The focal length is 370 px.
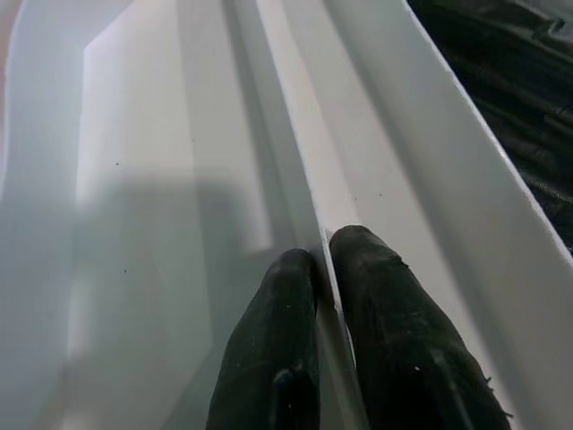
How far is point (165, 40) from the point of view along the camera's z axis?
171 millimetres

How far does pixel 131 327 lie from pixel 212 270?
0.100 ft

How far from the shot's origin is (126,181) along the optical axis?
0.138m

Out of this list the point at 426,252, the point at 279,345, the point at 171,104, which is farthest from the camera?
the point at 171,104

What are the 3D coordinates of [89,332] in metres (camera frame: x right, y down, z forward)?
(-0.064, 0.037, 0.113)

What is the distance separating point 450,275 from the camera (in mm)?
104

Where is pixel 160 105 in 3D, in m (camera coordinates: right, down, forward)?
(-0.054, -0.046, 0.151)

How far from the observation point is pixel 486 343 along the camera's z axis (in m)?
0.095

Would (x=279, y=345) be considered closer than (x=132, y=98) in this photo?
Yes

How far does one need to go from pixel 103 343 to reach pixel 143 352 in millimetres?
15

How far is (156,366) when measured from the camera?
0.343 feet

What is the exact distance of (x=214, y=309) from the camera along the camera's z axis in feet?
0.358

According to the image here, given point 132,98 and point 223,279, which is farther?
point 132,98

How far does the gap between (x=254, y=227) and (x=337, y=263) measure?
43 mm

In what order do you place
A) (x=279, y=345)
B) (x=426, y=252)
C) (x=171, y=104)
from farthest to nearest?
(x=171, y=104)
(x=426, y=252)
(x=279, y=345)

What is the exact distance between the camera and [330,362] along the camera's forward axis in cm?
8.6

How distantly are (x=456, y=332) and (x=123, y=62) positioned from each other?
17.7 centimetres

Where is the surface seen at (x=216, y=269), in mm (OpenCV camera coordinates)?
(-23, 17, 115)

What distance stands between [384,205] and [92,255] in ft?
0.341

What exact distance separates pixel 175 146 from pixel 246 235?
50 millimetres

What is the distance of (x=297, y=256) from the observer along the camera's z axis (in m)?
0.084

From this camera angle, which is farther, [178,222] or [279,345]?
[178,222]

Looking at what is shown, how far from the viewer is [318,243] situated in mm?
95
